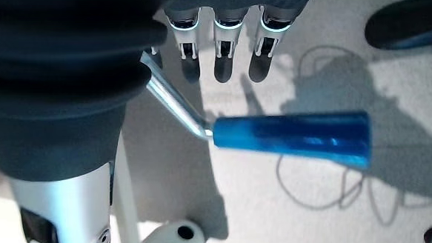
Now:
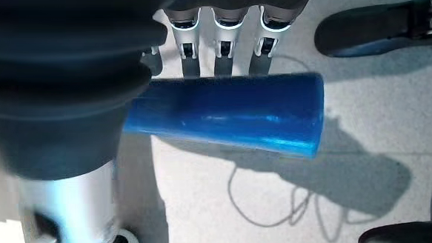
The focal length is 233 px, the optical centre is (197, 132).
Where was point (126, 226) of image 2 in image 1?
[191, 218]
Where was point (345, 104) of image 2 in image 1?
[403, 96]
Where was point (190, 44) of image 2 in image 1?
on the gripper
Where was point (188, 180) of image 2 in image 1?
[243, 176]
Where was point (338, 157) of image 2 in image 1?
[397, 150]
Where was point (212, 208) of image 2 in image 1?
[267, 202]
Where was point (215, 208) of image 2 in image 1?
[270, 202]
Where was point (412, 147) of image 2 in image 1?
out of view
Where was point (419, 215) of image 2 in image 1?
out of view
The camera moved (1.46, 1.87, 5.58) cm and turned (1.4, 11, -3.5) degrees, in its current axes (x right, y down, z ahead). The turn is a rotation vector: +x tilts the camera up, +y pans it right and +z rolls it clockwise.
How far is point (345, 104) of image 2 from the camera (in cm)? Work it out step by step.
Same point in image 1: (403, 96)
Lens distortion: small
Without the rotation = (403, 96) rotated by (-1.4, -11, 3.5) degrees = (335, 116)
Shift in y = 116 - 104 = 12 px
Pixels from centre = 116 - 132 = -16 px
Depth = (focal length × move down - pixels from centre × move ahead) / shift = (233 × 1.87 - (-16) × 5.58) / 12 = (435.71 - (-89.28)) / 12 = 524.99 / 12 = 43.7 cm
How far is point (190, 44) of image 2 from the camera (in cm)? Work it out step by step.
Same point in image 1: it moves with the camera, so can't triangulate
Estimated depth ≈ 16.1 cm
